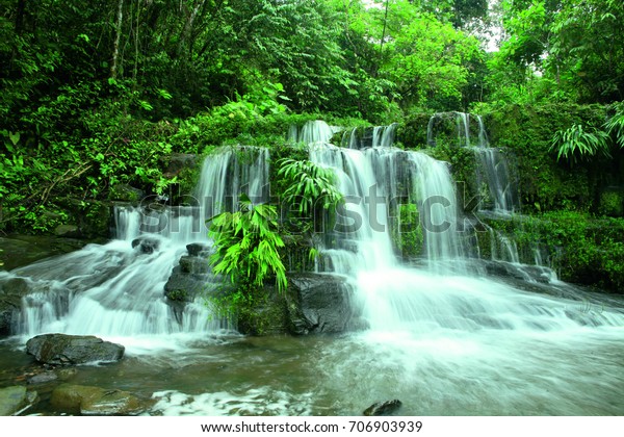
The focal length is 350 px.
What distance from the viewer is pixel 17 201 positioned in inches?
276

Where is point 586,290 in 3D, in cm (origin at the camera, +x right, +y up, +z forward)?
(492, -130, 620)

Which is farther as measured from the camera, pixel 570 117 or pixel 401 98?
pixel 401 98

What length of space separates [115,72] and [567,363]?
11.7 meters

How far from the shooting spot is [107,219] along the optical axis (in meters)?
7.13

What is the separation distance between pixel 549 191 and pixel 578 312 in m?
3.88

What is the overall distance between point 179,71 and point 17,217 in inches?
275

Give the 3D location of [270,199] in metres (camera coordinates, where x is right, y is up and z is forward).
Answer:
(-0.84, 0.40, 7.10)

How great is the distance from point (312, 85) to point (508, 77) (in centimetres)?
962

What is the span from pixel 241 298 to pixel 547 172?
768cm

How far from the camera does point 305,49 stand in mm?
13539

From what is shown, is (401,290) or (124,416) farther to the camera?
(401,290)

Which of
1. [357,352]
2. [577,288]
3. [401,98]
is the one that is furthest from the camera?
[401,98]

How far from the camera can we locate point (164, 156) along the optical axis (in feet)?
28.0

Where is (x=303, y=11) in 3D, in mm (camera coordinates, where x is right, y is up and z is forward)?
(-327, 7625, 12758)

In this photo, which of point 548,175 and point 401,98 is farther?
point 401,98

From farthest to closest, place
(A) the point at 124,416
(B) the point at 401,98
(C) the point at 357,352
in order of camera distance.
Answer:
(B) the point at 401,98, (C) the point at 357,352, (A) the point at 124,416

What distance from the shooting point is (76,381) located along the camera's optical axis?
10.4 feet

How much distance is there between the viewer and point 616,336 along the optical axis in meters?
4.58

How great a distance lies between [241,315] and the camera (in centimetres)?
477

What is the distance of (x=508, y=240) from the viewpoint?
682cm

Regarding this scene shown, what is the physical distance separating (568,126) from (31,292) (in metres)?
11.1

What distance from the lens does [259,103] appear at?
1225 cm
